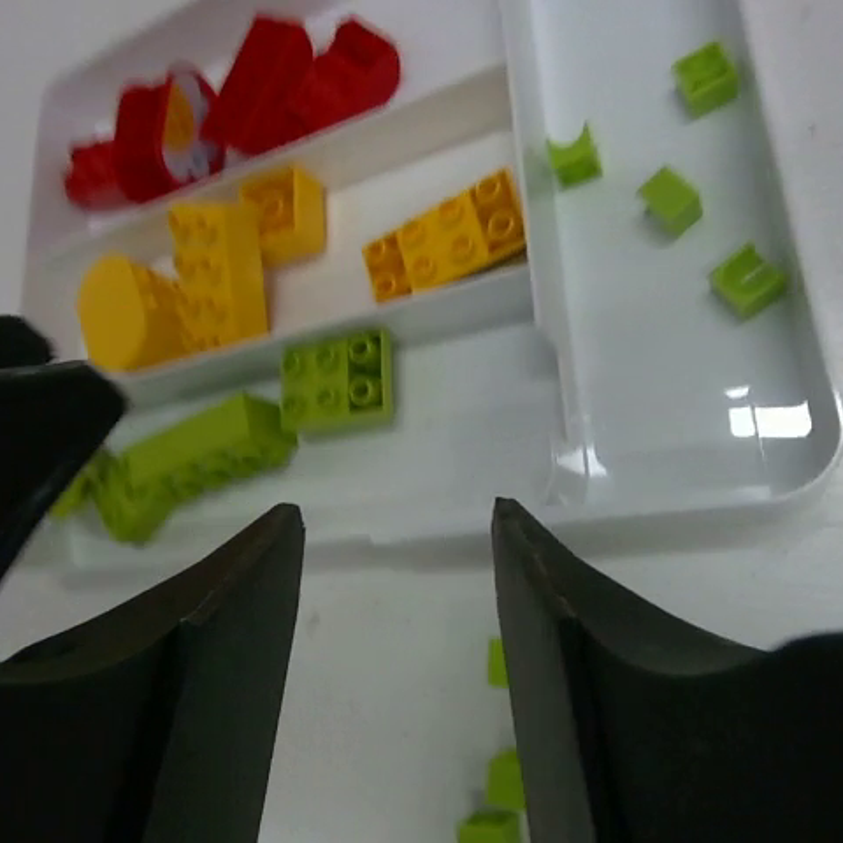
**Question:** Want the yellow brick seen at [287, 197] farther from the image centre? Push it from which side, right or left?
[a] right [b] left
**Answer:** [a]

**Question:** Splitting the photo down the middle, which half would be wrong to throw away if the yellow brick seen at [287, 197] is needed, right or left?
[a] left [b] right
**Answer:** [a]

